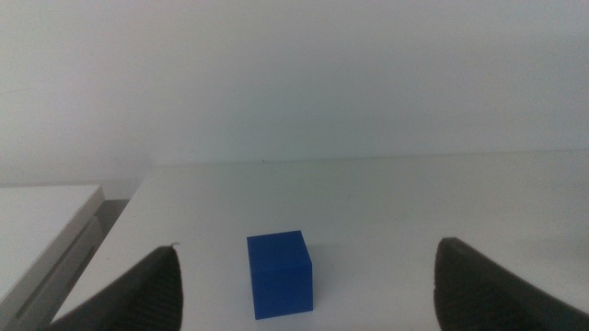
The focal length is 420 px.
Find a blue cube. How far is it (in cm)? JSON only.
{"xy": [281, 272], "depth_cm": 32.7}
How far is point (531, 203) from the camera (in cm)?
50.9
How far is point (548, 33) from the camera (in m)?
0.56
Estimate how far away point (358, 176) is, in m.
0.59
